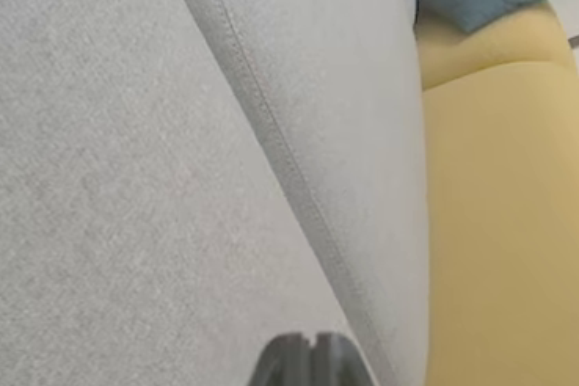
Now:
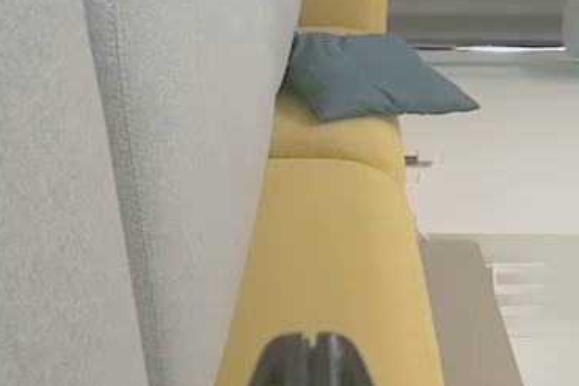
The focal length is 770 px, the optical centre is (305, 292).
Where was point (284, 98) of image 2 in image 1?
[423, 24]
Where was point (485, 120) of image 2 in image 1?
out of view
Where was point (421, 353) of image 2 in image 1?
out of view
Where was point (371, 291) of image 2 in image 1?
[567, 187]
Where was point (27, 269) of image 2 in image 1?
[191, 248]
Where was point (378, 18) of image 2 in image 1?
out of view
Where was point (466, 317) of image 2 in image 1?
out of view
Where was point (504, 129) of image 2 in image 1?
out of view
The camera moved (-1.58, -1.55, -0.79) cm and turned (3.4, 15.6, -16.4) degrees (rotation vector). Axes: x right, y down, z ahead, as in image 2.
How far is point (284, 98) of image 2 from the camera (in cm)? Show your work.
In image 1: (423, 24)
Lens distortion: small
With the camera's turn undone = (423, 24) rotated by (-3.4, -15.6, 16.4) degrees = (277, 91)
Disparity in x = 277 - 284 = -7 px, too small to triangulate
Estimated depth ≈ 203.9 cm
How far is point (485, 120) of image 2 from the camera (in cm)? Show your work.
In image 1: out of view, so can't triangulate
Estimated depth ≈ 293.7 cm
